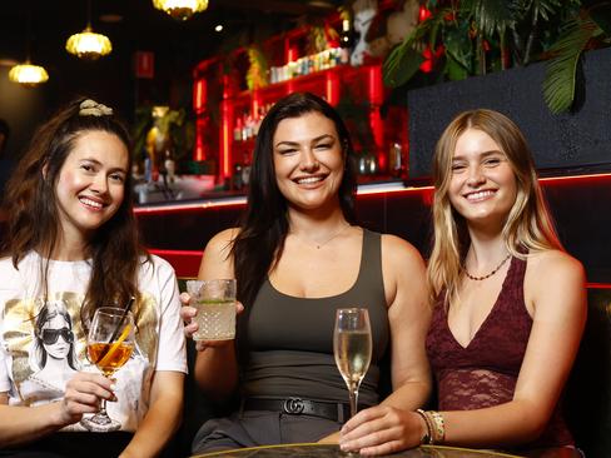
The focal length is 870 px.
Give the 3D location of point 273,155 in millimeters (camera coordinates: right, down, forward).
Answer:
(-88, -202, 2401)

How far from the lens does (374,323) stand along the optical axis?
2204 mm

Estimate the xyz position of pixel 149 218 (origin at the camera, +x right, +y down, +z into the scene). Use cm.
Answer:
(-124, -8, 689)

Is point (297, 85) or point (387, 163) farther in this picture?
point (297, 85)

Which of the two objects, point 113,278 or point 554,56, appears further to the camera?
point 554,56

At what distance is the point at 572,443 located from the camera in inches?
79.5

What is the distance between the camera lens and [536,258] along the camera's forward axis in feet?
6.82

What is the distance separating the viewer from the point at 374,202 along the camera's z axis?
14.9 ft

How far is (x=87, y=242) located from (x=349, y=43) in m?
5.29

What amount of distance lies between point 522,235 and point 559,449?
0.51 metres

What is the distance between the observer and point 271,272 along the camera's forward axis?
7.62 ft

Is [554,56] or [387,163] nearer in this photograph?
[554,56]

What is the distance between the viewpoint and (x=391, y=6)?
7.06m

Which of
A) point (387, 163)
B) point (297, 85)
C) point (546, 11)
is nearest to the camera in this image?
point (546, 11)

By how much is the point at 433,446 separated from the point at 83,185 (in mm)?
1032

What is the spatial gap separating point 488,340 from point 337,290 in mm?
416

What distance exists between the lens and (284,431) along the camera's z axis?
6.96 ft

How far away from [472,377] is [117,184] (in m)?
0.97

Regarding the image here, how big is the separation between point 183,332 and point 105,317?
0.49 metres

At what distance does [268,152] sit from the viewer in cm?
242

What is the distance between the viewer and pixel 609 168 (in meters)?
3.26

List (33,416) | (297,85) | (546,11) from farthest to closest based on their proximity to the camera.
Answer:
1. (297,85)
2. (546,11)
3. (33,416)

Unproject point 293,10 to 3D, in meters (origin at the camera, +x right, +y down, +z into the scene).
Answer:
(-0.12, -2.16, 8.64)
